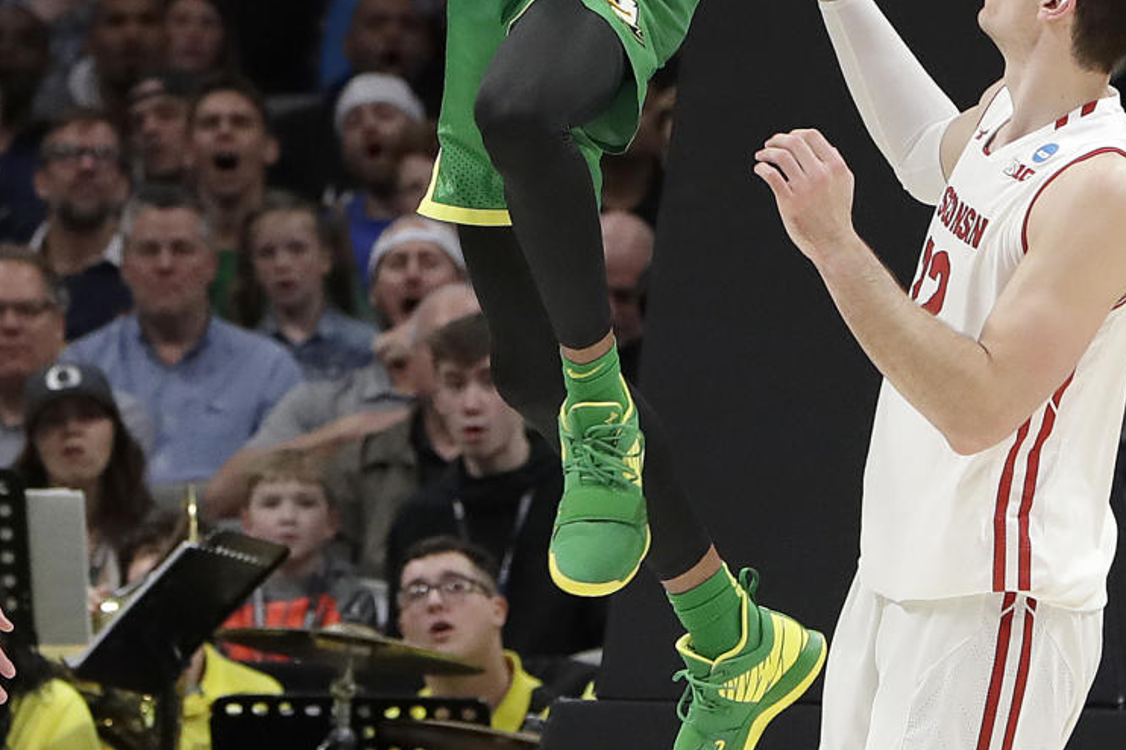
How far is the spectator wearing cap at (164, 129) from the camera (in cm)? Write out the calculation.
Edge pixels: (160, 73), (160, 184)
True size: about 36.2 cm
Size in pixels = 184 - 73 = 111 px
Focal length: about 6610 px
Distance = focal length * true size / size in pixels = 6610 * 36.2 / 111 = 2155.7 cm
